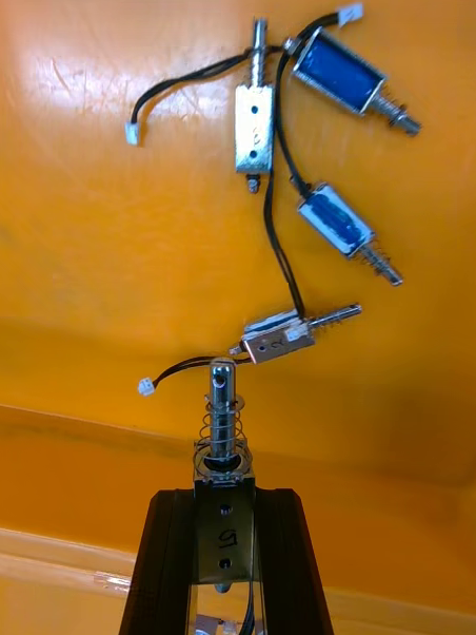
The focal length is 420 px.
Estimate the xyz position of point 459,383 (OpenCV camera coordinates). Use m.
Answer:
(0.106, 0.032, 0.201)

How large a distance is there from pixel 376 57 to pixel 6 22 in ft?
0.462

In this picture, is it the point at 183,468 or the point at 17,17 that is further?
the point at 183,468

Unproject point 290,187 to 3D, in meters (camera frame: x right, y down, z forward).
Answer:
(0.022, -0.054, 0.170)

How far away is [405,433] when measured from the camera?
0.213m

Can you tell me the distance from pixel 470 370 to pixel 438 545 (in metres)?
0.082

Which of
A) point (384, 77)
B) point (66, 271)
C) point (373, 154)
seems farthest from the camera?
point (66, 271)

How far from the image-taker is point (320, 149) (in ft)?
0.537

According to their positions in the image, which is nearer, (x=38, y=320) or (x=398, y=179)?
(x=398, y=179)

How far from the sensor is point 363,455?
0.220 meters

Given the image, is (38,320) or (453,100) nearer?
(453,100)

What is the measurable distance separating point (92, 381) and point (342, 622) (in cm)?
15.7

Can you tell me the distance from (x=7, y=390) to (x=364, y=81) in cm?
22.2

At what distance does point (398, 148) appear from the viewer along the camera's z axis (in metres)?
0.162

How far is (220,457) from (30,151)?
15.1cm

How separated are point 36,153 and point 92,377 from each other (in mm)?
109

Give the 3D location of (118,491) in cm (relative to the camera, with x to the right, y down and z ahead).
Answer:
(-5.5, 8.0, 19.1)

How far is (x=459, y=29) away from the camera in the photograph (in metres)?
0.146

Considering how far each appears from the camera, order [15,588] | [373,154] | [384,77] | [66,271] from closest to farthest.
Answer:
[384,77] → [373,154] → [66,271] → [15,588]

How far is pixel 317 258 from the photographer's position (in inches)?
7.14

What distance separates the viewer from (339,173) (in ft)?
0.548

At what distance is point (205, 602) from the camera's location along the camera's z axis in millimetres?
175

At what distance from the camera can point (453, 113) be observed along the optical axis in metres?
0.156
